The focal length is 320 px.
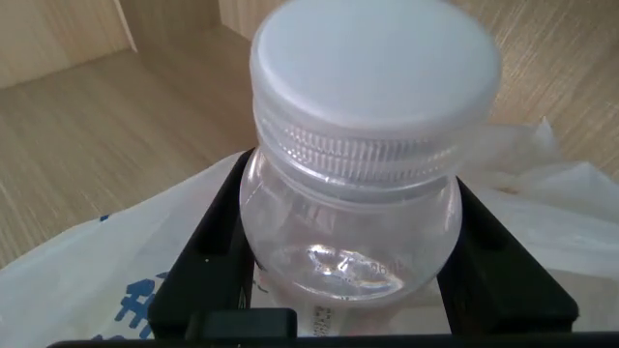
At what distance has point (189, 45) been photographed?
434 mm

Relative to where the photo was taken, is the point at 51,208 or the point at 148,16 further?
the point at 148,16

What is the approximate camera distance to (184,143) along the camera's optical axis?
1.061 feet

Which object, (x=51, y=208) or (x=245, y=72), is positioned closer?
(x=51, y=208)

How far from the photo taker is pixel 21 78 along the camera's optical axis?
0.360 m

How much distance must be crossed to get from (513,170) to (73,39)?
536 millimetres

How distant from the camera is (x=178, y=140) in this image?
324 mm

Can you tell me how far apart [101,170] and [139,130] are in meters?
0.059

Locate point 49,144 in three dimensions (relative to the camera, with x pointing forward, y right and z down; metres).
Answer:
(0.305, -0.254, -0.029)

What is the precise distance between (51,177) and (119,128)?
0.252ft

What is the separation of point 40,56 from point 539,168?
0.559 metres

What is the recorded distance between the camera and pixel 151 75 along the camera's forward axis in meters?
0.386

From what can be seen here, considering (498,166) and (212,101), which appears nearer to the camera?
(498,166)

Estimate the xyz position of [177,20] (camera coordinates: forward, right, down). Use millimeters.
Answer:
(469, -198, -230)

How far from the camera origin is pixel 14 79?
35.8cm

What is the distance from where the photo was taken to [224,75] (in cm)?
40.0

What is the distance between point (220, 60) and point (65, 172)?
8.92 inches

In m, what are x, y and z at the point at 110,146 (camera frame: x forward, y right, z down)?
(0.311, -0.197, -0.027)

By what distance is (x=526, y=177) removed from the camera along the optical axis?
26.6 centimetres

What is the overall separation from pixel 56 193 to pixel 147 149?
0.084 m

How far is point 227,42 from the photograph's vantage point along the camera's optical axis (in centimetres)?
44.8
